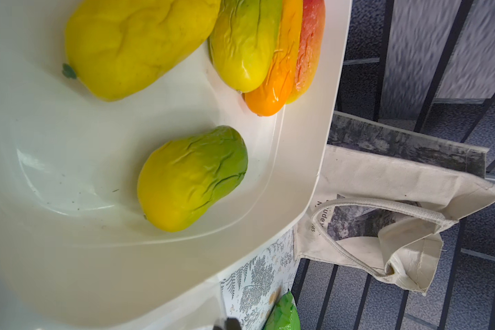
[request] The green fruit at (193,171) and the white tray at (20,158): distance in m? Answer in a sentence.
[reply] A string stretched from the green fruit at (193,171) to the white tray at (20,158) would measure 0.093 meters.
[request] In the real world, how wide is the green fruit at (193,171) in m? Answer in a sentence.
[reply] The width of the green fruit at (193,171) is 0.053 meters.
[request] Okay, the green fruit at (193,171) versus the white tray at (20,158): which one's closer to the camera? Answer in a sentence.
[reply] Between the green fruit at (193,171) and the white tray at (20,158), the one more in the foreground is the white tray.
